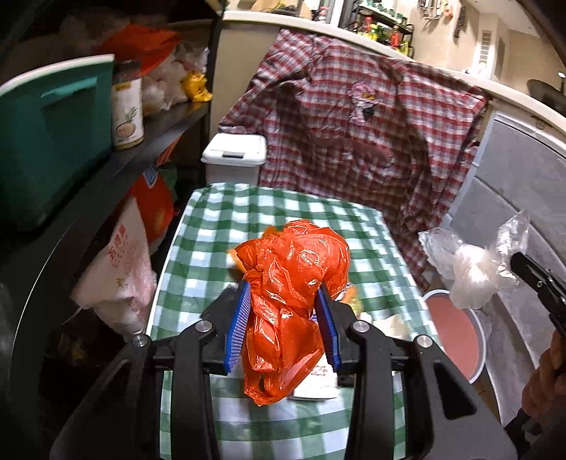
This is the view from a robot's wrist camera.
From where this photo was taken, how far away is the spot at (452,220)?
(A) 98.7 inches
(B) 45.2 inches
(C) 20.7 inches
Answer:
C
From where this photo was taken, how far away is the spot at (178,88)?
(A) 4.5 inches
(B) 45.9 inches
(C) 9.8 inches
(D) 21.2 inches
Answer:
D
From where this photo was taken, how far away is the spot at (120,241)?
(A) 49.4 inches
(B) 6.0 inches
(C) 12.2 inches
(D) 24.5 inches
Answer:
C
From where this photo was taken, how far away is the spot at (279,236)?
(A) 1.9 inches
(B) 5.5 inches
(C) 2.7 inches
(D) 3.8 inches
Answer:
B
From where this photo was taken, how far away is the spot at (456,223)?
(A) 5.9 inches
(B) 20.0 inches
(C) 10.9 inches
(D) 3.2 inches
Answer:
B
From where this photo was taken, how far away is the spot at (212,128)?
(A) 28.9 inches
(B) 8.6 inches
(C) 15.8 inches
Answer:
A
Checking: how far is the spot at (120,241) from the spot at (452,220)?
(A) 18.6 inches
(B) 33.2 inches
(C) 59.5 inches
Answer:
B
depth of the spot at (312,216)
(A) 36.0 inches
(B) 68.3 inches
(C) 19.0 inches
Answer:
C
